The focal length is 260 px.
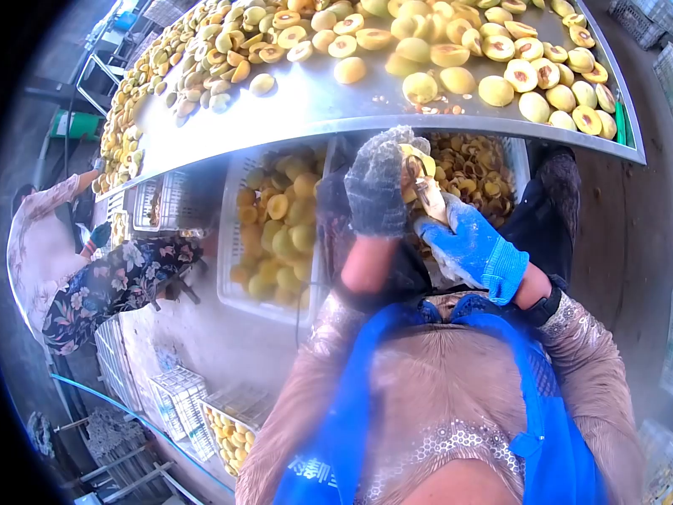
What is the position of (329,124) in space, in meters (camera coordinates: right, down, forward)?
(-0.019, -0.218, 0.406)

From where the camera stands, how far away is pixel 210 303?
1.230 metres

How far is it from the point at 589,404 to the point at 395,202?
297 millimetres

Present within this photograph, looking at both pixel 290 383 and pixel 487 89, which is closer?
pixel 290 383

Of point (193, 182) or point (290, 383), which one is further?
point (193, 182)

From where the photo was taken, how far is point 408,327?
1.007ft

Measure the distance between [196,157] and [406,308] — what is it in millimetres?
669

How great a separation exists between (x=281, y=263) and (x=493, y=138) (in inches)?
26.13

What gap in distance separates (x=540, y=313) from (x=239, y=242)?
2.635ft

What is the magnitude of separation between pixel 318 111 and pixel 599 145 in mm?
536

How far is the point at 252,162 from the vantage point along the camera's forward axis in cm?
80.3

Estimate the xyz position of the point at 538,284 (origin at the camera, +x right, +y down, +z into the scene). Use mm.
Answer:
(197, 32, 198)

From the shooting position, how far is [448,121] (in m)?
0.329

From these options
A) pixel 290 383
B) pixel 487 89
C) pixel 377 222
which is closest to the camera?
pixel 377 222

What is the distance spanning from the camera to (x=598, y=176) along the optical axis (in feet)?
1.628

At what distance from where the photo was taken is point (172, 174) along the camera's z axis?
965 millimetres

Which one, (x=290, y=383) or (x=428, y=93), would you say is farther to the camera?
(x=428, y=93)

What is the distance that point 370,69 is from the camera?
0.425 m

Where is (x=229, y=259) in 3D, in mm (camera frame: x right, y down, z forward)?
(-343, 20, 778)

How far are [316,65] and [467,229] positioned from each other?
0.492 m

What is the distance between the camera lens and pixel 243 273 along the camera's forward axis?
2.655 ft

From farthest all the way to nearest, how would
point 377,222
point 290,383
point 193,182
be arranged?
1. point 193,182
2. point 290,383
3. point 377,222

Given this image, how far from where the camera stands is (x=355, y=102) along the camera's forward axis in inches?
17.30
